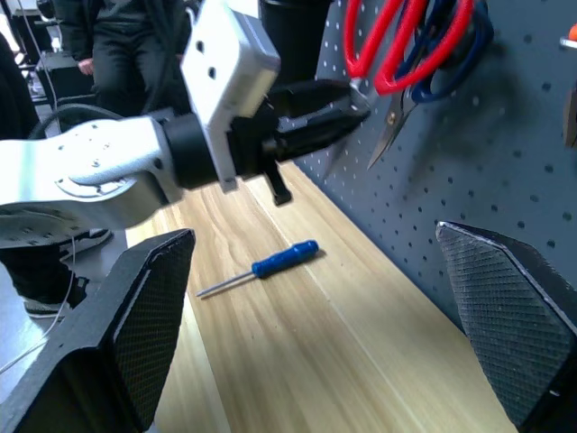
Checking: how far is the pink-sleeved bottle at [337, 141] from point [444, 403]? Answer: I can't spot any pink-sleeved bottle.
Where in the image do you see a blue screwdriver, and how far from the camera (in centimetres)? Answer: [257, 267], 40.7 cm
